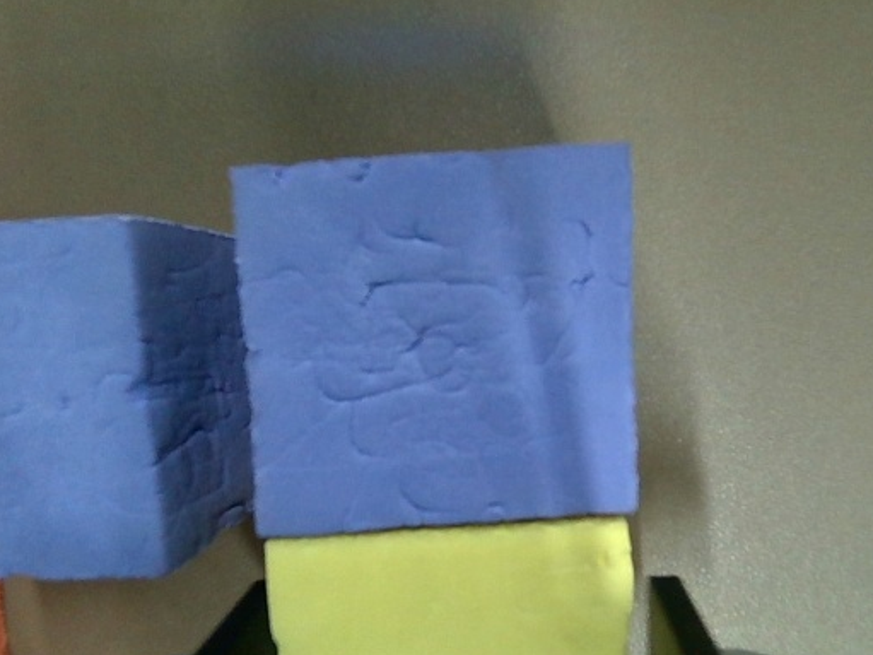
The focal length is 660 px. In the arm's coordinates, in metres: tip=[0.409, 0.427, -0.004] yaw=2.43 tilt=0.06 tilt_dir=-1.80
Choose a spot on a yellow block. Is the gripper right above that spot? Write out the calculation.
Yellow block: at (445, 638)
Spot straight below the gripper: (469, 590)
Gap right in the image ≈ 0.001 m
Gap up in the image ≈ 0.017 m (measured parallel to the ground, though from here the point appears below the landing spot)
Image right, in the arm's axes = (cos(yaw), sin(yaw)) = (cos(2.43), sin(2.43)) = (-0.757, 0.653)
Image up, in the arm's axes = (-sin(yaw), cos(yaw)) = (-0.653, -0.757)
Move = gap right * image right + gap up * image up = 0.001 * (-0.757, 0.653) + 0.017 * (-0.653, -0.757) = (-0.012, -0.012) m
Target = tip + move = (0.409, 0.427) + (-0.012, -0.012) = (0.397, 0.415) m
Distance to move = sqrt((-0.012)^2 + (-0.012)^2) = 0.017 m
Lined up (within 0.02 m)? 0.017 < 0.02, so yes
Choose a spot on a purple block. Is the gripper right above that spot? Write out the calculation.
Purple block: at (434, 339)
Spot straight below the gripper: (469, 590)
Gap right in the image ≈ 0.001 m
Gap up in the image ≈ 0.065 m
Image right, in the arm's axes = (cos(yaw), sin(yaw)) = (cos(2.43), sin(2.43)) = (-0.757, 0.653)
Image up, in the arm's axes = (-sin(yaw), cos(yaw)) = (-0.653, -0.757)
Move = gap right * image right + gap up * image up = 0.001 * (-0.757, 0.653) + 0.065 * (-0.653, -0.757) = (-0.043, -0.049) m
Target = tip + move = (0.409, 0.427) + (-0.043, -0.049) = (0.366, 0.378) m
Distance to move = sqrt((-0.043)^2 + (-0.049)^2) = 0.065 m
Lined up (within 0.02 m)? 0.065 >= 0.02, so no
